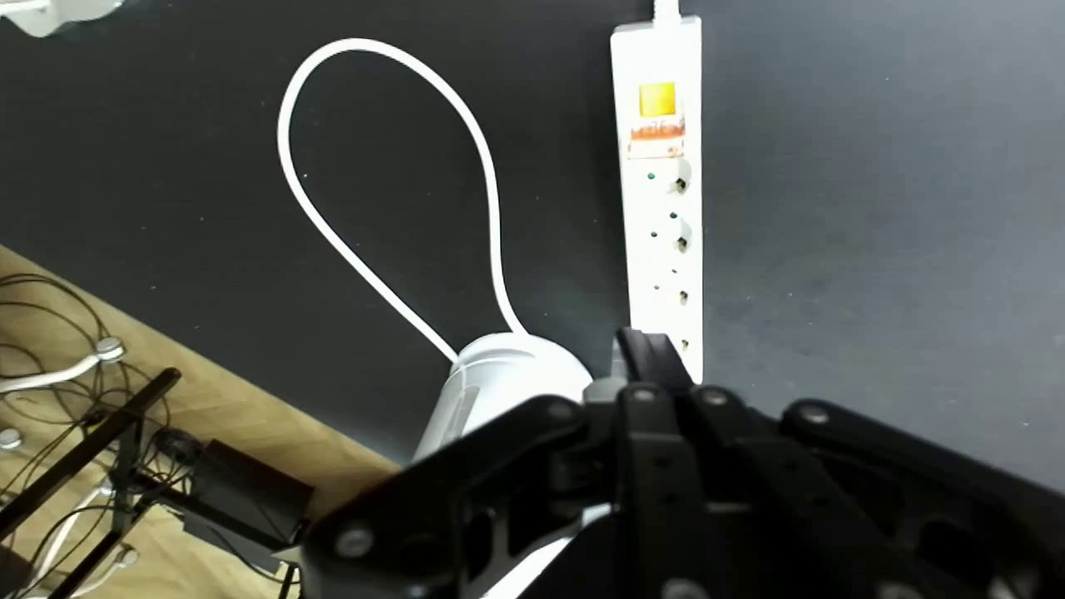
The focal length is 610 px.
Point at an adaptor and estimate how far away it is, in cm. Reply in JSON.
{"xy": [663, 200], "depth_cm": 40.1}
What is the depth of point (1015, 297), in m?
0.412
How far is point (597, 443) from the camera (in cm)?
12.2
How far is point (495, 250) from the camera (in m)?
0.479
